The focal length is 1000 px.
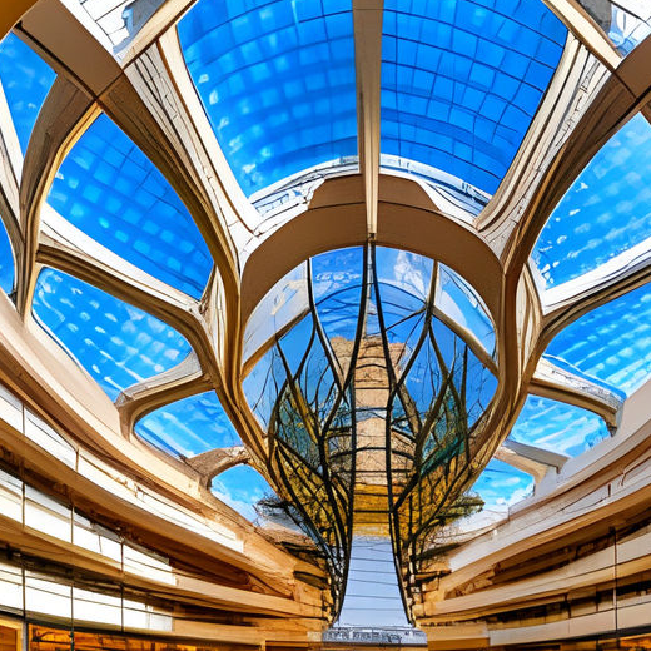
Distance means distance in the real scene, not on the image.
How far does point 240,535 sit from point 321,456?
5.89 m

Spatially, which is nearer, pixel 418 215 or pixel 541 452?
pixel 418 215

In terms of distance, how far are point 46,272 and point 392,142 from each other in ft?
25.8

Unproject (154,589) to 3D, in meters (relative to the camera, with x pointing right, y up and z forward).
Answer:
(-6.20, -9.61, 36.52)

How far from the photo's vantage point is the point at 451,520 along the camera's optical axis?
157ft

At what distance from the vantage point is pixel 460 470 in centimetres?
3873

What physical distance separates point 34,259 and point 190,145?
3.89m

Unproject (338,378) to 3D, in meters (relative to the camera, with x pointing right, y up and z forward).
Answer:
(0.48, -1.90, 35.60)

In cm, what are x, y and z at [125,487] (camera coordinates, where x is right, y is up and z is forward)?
(-578, -472, 2926)

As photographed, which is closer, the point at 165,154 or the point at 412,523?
the point at 165,154

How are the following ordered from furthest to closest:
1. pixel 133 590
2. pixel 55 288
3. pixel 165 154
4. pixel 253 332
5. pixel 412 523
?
pixel 412 523, pixel 133 590, pixel 253 332, pixel 55 288, pixel 165 154

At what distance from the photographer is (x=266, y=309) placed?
26971 millimetres

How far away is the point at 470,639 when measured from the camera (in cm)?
4801

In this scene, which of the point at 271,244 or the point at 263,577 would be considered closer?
the point at 271,244

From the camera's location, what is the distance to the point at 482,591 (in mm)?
45805

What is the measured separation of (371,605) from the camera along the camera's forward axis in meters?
62.9

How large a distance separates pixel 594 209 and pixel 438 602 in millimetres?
37132

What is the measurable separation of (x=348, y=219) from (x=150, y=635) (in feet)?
68.6

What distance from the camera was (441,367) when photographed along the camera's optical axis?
3349 cm

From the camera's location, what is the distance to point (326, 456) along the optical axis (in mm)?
40917

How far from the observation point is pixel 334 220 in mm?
23418

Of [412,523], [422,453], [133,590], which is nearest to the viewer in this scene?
[133,590]

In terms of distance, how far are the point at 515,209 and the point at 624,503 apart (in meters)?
10.4
